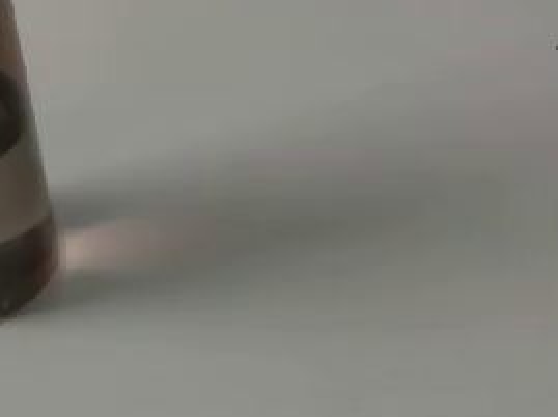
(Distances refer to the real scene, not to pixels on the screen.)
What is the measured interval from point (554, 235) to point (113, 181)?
0.17 m

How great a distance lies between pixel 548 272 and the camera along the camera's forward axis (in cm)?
47.6

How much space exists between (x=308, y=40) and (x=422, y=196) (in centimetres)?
10.0

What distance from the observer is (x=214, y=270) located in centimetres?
47.1

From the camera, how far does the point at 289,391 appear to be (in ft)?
1.43

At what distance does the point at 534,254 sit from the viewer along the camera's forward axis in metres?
0.48

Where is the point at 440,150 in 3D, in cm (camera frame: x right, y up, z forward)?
(6.6, 2.4, 51.7)

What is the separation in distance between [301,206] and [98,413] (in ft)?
0.39

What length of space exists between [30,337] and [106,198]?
0.231 feet

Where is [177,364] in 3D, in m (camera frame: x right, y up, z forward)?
(-0.036, -0.055, 0.443)

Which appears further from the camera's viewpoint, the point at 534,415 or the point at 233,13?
the point at 233,13

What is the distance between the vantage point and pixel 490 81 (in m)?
0.54

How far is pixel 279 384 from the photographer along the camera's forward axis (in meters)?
0.44

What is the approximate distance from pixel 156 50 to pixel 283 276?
13.5cm

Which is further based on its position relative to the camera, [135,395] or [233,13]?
[233,13]

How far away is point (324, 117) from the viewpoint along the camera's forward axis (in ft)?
1.73

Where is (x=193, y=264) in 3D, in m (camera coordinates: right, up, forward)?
(-0.032, -0.021, 0.473)

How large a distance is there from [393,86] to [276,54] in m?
0.05

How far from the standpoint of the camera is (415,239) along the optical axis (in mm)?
485

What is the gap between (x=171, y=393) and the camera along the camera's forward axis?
435 mm
